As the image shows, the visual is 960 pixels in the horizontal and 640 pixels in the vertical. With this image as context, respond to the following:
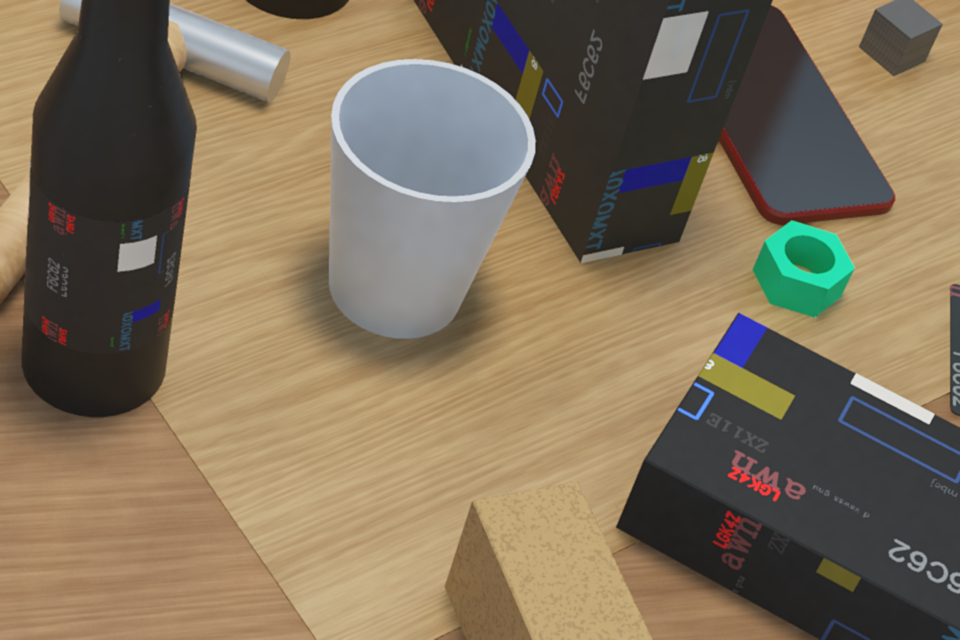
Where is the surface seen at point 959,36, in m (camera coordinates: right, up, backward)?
(0.267, 0.158, -1.121)

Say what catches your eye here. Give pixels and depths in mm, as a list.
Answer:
- cup [426, 148]: 890 mm
- nut [807, 255]: 963 mm

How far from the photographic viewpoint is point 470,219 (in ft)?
2.700

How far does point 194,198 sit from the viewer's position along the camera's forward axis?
3.018 feet

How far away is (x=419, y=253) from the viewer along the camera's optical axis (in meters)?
0.836

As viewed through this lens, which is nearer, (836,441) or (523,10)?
(836,441)

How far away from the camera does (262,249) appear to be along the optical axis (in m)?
0.907

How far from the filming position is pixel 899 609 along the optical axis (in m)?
0.788

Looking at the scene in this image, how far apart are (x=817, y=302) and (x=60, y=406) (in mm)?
352

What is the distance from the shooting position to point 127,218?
74.2 centimetres

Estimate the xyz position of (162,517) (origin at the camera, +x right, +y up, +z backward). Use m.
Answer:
(-0.126, -0.079, -0.800)

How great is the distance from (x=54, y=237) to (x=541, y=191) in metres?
0.281

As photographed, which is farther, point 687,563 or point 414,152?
point 414,152

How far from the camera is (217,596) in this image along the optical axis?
2.559 feet

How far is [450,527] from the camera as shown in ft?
2.700

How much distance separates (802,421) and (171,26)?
0.356 metres

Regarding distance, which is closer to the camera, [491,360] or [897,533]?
[897,533]

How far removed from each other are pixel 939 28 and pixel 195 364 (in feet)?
1.529
